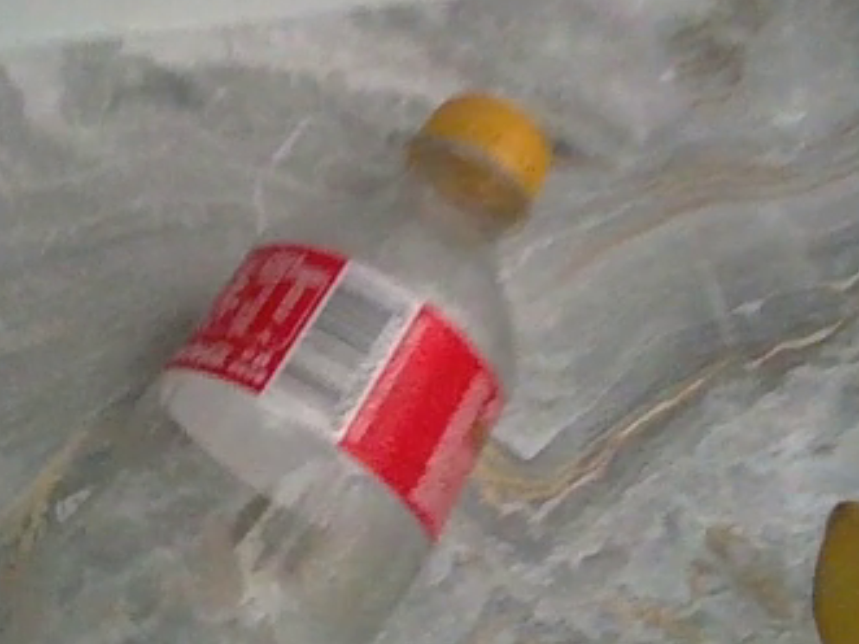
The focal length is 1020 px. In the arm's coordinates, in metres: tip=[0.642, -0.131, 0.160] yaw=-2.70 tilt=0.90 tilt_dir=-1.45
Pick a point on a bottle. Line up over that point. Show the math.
Bottle: at (245, 520)
Where the gripper would land: (153, 583)
Offset right in the image ≈ 0.013 m
Offset up in the image ≈ 0.009 m
Image right, in the arm's axes = (cos(yaw), sin(yaw)) = (cos(-2.70), sin(-2.70)) = (-0.904, -0.427)
Image up, in the arm's axes = (-sin(yaw), cos(yaw)) = (0.427, -0.904)
Move = offset right · image right + offset up · image up = 0.013 · (-0.904, -0.427) + 0.009 · (0.427, -0.904) = (-0.008, -0.014) m
Goal = tip + move = (0.642, -0.131) + (-0.008, -0.014) = (0.634, -0.145) m
Distance to move = √((-0.008)² + (-0.014)²) = 0.016 m
Lined up before the move (within 0.02 m)? 0.016 < 0.02, so yes
